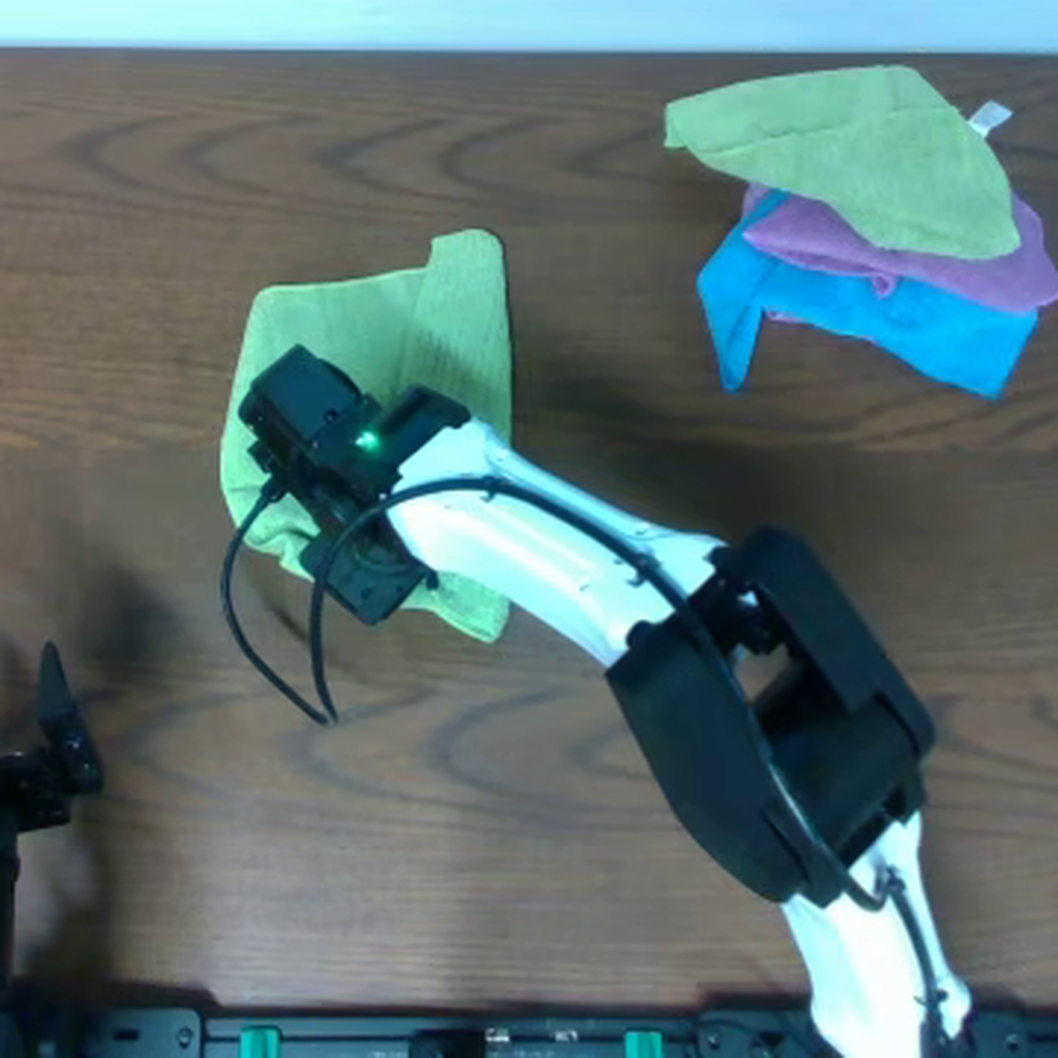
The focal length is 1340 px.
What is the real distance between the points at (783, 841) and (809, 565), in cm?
10.4
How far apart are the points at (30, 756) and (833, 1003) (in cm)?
41.8
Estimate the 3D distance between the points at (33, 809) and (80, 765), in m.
0.033
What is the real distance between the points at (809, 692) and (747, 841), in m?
0.067
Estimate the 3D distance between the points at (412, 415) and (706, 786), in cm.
24.9
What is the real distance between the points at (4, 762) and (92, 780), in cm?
6.7
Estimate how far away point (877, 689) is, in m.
0.515
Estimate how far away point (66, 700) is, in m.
0.720
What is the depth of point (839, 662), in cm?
50.8
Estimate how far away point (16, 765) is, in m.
0.692
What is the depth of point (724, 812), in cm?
50.0
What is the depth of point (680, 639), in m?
0.496
